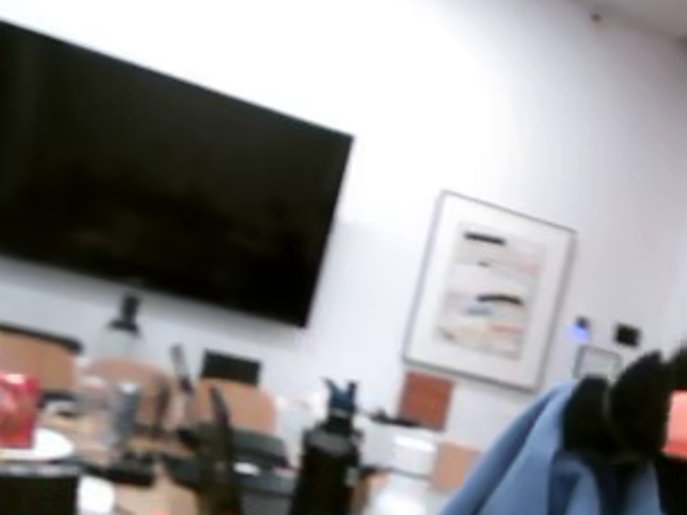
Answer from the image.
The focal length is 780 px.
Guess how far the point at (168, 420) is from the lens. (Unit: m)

1.77m

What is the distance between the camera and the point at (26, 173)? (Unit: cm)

312cm

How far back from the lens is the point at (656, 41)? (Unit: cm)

341cm

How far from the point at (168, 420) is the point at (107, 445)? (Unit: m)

0.32m

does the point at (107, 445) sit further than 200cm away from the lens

no

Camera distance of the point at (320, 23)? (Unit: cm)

327cm

